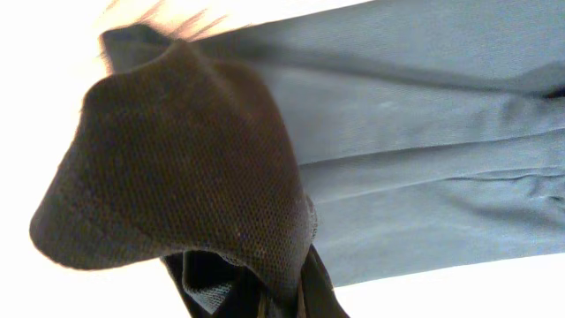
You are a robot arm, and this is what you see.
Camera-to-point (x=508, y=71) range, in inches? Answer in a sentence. It's 6.3 inches away.
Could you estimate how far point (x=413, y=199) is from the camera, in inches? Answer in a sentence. I'd estimate 7.6 inches.
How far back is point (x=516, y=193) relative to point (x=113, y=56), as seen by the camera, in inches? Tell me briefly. 2.1 inches.
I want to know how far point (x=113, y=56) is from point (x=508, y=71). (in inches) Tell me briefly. Around 8.6 inches, point to point.
